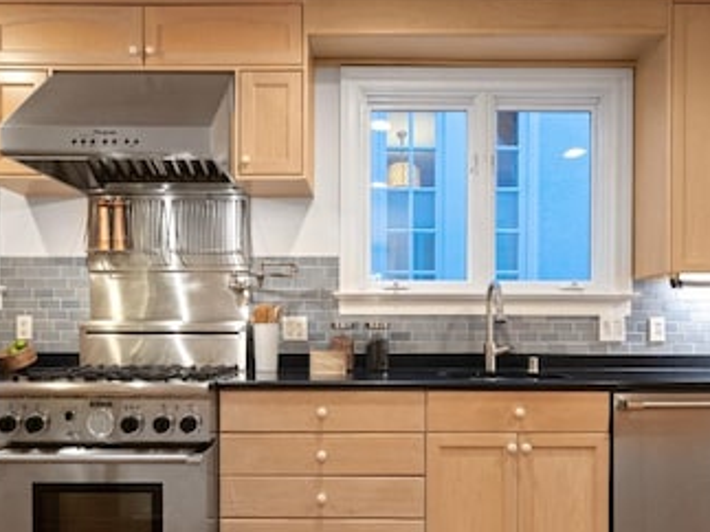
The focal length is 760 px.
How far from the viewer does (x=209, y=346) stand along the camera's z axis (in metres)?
3.36

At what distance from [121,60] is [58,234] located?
34.7 inches

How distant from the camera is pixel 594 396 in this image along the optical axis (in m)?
2.79

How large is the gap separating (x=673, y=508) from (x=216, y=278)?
2098 millimetres

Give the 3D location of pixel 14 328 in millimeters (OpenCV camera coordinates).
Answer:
(-1546, 293, 3504)

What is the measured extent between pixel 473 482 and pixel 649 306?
4.15ft

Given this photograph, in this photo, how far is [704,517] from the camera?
2.72 metres

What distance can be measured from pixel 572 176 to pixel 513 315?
2.29ft

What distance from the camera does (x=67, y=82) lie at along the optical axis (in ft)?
10.1

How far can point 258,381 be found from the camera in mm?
2872

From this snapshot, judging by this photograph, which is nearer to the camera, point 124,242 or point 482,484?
point 482,484

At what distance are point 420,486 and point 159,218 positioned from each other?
1658 mm

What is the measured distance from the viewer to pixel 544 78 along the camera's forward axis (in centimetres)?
351

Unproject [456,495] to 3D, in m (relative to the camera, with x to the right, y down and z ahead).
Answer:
(0.38, 0.86, 2.78)

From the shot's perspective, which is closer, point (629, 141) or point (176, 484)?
point (176, 484)

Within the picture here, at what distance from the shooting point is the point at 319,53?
3475 millimetres

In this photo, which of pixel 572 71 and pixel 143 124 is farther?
pixel 572 71

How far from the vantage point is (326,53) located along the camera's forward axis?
11.4 ft

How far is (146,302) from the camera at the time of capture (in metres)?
3.42

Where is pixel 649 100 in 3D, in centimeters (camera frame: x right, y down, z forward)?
(127, -71, 333)

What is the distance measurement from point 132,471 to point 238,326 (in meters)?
0.85
